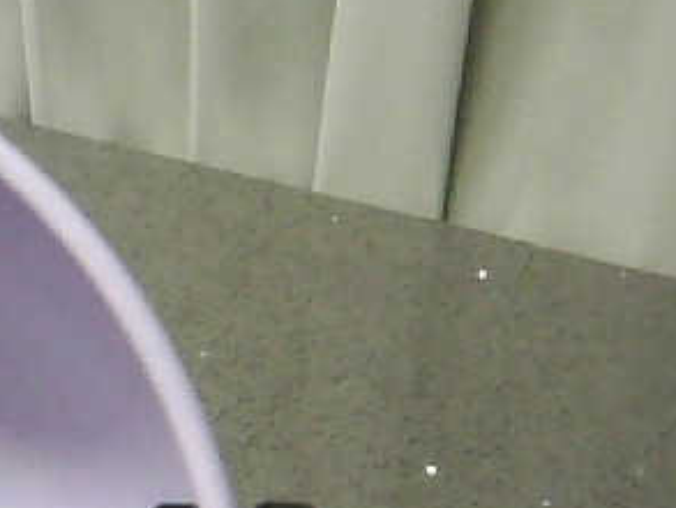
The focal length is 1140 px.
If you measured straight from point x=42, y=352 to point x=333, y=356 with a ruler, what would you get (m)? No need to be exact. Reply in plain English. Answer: That's roughly 0.52 m.
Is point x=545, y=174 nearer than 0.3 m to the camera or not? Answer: no
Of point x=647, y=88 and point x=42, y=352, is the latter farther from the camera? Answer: no
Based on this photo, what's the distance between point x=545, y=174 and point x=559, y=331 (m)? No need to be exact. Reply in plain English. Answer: They're about 0.12 m apart.
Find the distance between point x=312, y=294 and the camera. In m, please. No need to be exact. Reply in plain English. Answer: Depth: 0.71 m.
